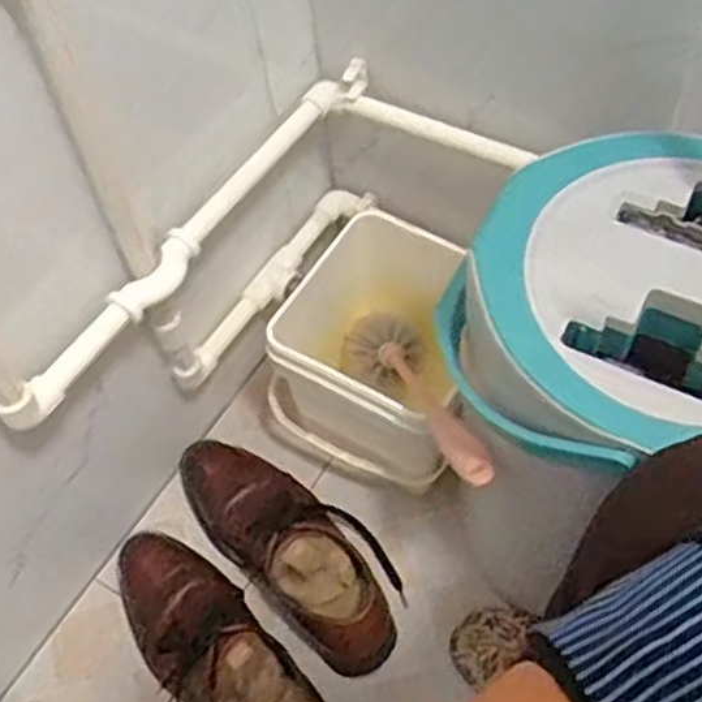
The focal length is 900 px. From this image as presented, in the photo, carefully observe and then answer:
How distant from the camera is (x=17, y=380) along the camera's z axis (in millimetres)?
638

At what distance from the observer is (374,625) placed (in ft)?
2.772

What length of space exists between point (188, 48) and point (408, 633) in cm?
58.0

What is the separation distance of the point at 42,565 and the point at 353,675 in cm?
30.0

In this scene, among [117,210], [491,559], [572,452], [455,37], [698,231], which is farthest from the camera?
[491,559]

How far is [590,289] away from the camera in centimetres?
58.6

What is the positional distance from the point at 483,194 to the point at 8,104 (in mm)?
490

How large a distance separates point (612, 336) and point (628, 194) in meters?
0.104

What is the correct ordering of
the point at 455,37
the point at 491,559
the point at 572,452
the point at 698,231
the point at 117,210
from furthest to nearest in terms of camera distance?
the point at 491,559
the point at 455,37
the point at 117,210
the point at 698,231
the point at 572,452

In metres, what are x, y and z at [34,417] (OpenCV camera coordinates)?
(-0.224, 0.046, 0.658)

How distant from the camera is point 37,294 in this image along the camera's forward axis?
64.6 cm

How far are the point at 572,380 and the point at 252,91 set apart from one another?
450mm

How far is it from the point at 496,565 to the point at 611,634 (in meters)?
0.562

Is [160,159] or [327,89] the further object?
[160,159]

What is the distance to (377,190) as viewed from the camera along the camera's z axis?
3.128 ft

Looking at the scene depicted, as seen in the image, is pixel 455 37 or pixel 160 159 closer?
pixel 455 37

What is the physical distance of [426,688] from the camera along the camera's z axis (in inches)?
33.52

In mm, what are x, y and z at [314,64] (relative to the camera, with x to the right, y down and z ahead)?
(-35, -273, 851)

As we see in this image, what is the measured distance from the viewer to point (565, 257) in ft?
1.927

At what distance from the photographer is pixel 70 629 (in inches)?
34.56

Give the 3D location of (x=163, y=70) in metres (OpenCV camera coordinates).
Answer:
(-0.175, -0.262, 0.840)

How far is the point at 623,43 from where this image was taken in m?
0.709

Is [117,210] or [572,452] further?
[117,210]
